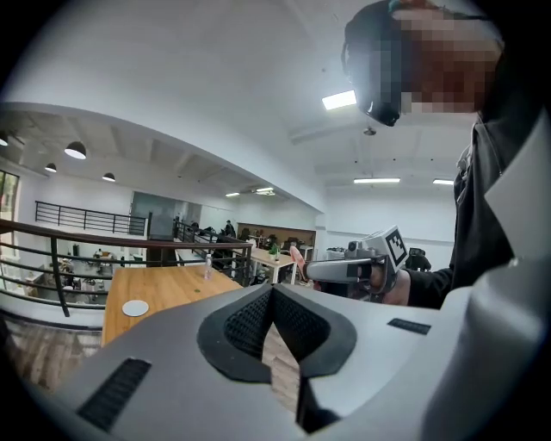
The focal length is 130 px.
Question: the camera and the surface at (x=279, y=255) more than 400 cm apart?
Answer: No

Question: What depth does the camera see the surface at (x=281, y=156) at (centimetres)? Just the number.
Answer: 205.5

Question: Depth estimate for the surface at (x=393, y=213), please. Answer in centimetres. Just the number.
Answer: 270.1

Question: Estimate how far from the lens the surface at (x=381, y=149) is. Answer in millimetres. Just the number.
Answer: 1867

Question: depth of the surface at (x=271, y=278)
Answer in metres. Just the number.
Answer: 2.440

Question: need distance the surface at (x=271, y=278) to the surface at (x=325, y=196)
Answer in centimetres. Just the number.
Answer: 276.6

